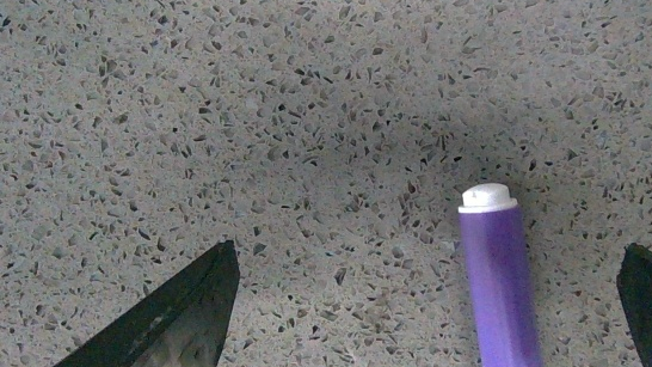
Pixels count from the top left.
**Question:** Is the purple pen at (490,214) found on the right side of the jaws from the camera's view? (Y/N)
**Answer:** Y

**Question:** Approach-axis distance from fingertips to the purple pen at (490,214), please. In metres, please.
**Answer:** Approx. 0.017 metres.

